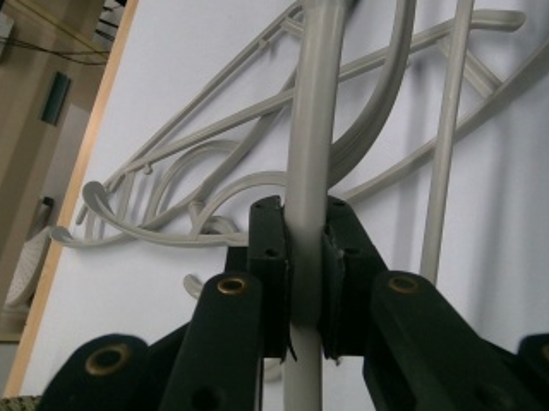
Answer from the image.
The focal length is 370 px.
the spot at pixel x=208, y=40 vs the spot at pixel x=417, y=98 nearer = spot at pixel x=417, y=98
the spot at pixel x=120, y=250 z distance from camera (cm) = 37
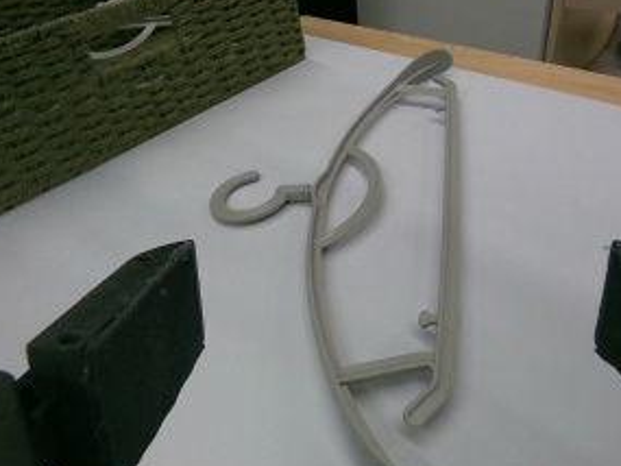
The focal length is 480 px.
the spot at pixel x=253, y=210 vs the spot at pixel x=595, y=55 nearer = spot at pixel x=253, y=210
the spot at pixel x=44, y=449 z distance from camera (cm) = 7
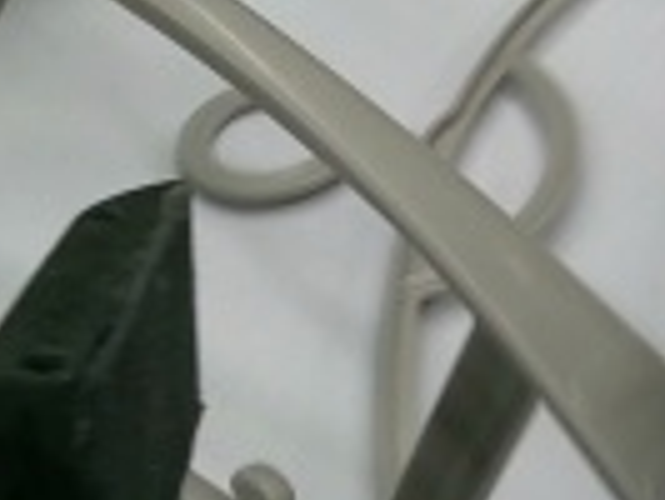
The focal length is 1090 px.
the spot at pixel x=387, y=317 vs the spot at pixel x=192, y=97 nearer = spot at pixel x=387, y=317
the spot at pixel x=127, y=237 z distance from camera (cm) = 9
